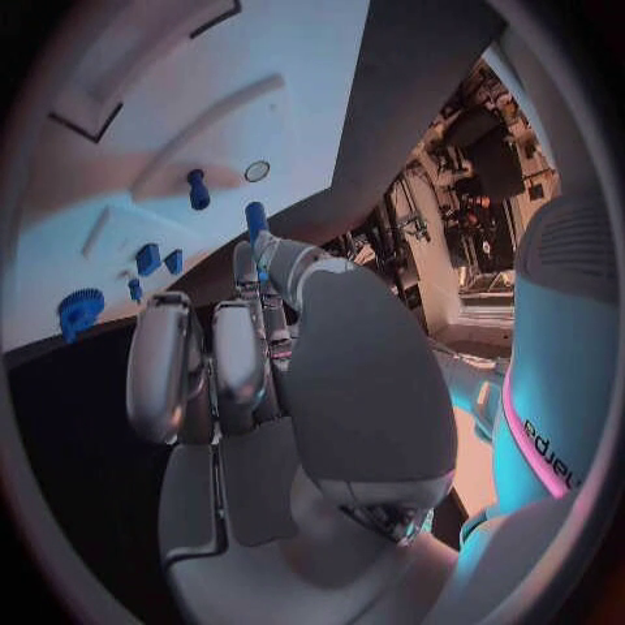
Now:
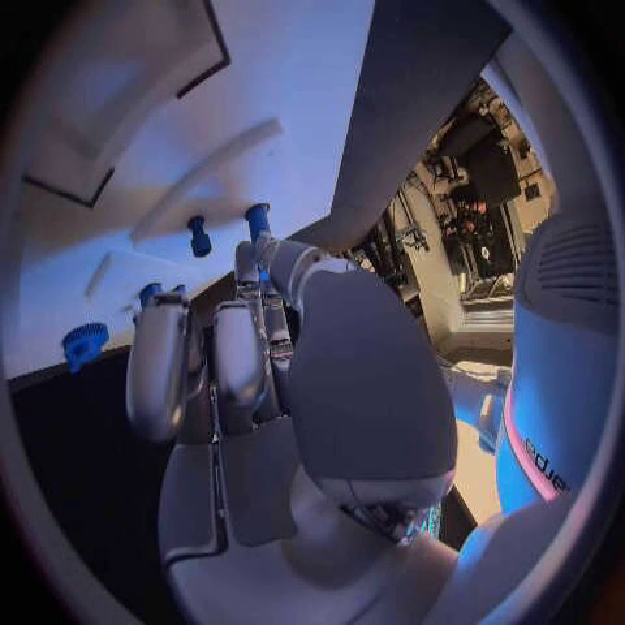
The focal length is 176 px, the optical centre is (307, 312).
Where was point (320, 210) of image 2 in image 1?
[321, 182]
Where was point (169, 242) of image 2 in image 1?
[168, 196]
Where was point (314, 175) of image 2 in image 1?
[316, 139]
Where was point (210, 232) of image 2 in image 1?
[209, 186]
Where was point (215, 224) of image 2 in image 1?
[215, 179]
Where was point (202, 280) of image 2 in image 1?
[199, 248]
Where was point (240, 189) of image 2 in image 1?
[241, 144]
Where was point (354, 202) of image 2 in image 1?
[356, 177]
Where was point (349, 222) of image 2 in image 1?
[350, 198]
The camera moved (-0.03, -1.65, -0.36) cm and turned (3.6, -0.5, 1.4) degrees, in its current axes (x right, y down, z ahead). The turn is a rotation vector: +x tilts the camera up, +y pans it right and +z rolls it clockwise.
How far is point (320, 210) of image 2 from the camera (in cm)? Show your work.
Same point in image 1: (321, 182)
Lens distortion: too large to triangulate
Depth by eye ≈ 21.1 cm
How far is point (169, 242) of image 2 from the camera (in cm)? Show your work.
Same point in image 1: (168, 196)
Lens distortion: too large to triangulate
Depth by eye ≈ 10.1 cm
